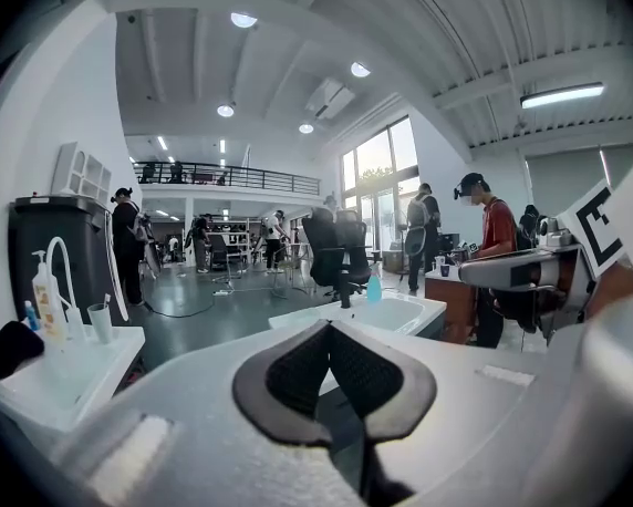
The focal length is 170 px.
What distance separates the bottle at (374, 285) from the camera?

The depth is 2.8ft.

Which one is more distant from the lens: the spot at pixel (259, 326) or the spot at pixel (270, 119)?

the spot at pixel (270, 119)

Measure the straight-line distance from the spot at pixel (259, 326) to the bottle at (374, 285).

Approximately 4.0ft.

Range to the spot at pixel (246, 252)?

Roughly 18.9ft from the viewpoint.

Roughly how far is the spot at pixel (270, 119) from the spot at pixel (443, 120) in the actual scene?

It's about 19.8ft.

